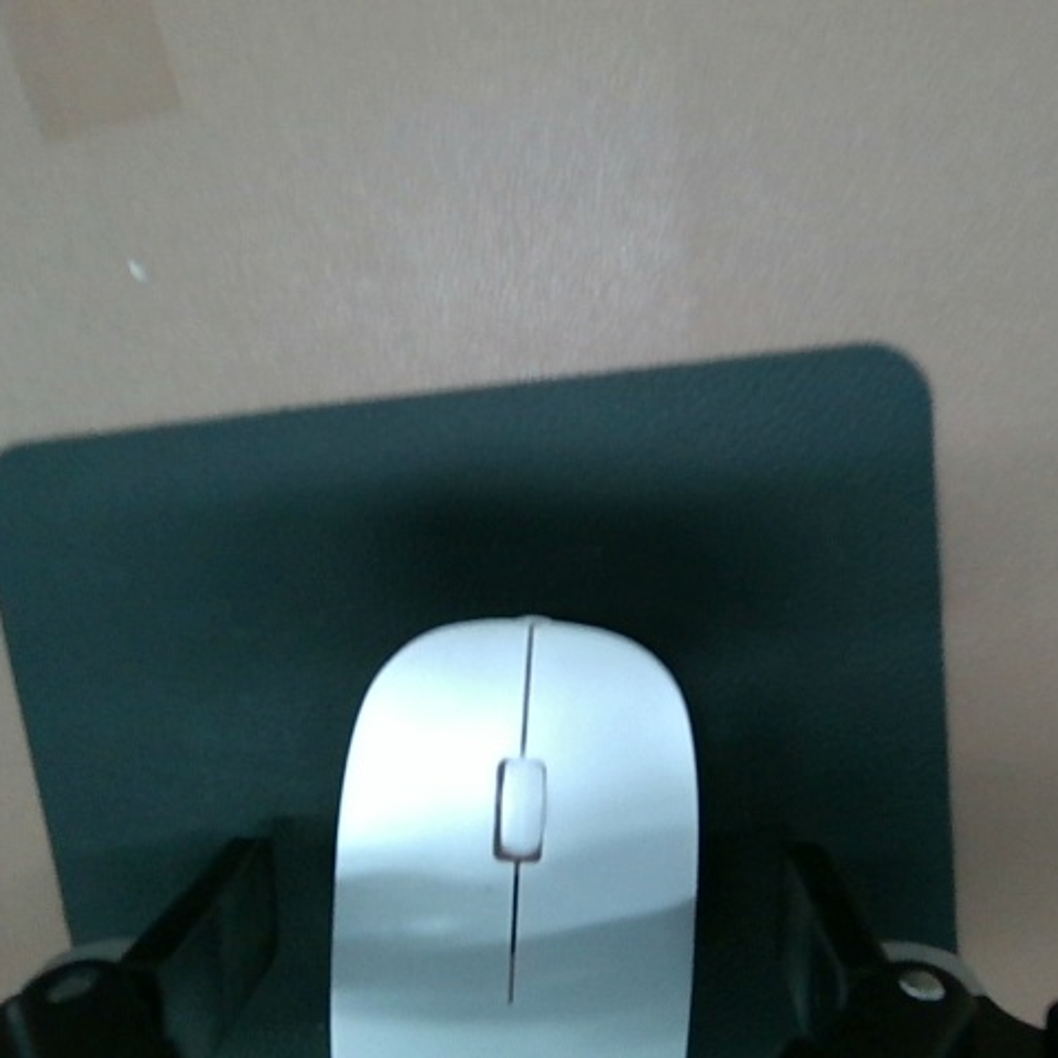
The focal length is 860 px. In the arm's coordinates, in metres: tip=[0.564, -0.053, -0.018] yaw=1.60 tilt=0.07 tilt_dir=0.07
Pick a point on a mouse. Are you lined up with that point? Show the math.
Mouse: pixel (514, 909)
Going straight down, the gripper lands at: (528, 861)
Error right in the picture ≈ -0.001 m
Error up in the picture ≈ 0.009 m (measured parallel to the ground, though from here the point appears below the landing spot)
Picture right, in the arm's axes = (cos(yaw), sin(yaw)) = (cos(1.60), sin(1.60)) = (-0.029, 1.000)
Picture up, in the arm's axes = (-sin(yaw), cos(yaw)) = (-1.000, -0.029)
Move = error right × picture right + error up × picture up = -0.001 × (-0.029, 1.000) + 0.009 × (-1.000, -0.029) = (-0.009, -0.001) m
New position = tip + move = (0.564, -0.053) + (-0.009, -0.001) = (0.555, -0.054) m
Length of the move = √((-0.009)² + (-0.001)²) = 0.009 m
Lined up (within 0.02 m)? 0.009 < 0.02, so yes
